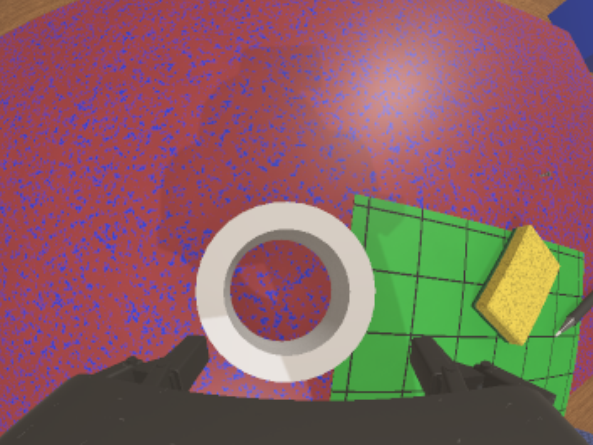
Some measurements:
(1) To center the gripper's aim on the surface at (419, 130), which vertical direction in the camera picture? Tell me briefly.
Solution: Up from the camera's view.
(2) To center the gripper's aim on the surface at (61, 252), which vertical direction in the camera picture? Tell me briefly.
Solution: Up from the camera's view.
(3) Range to the marker located at (583, 308)? Answer in a sentence.
Solution: The camera is 0.297 metres from the marker located at (583, 308).
(4) For the gripper to line up with the roll of tape located at (343, 293), what vertical move in the end effector's frame is needed? Tell me briefly.
Solution: Approximately 0.007 metres up.
(5) In the gripper's frame of reference, is the surface at (341, 289) up or down from the jaws' axis, and how much? Tell me briefly.
Solution: 0.007 metres up in the tool frame.
(6) If we only count the gripper's forward direction, how far is the roll of tape located at (343, 293) from the fingertips? Tell me briefly.
Solution: Something like 0.069 metres.
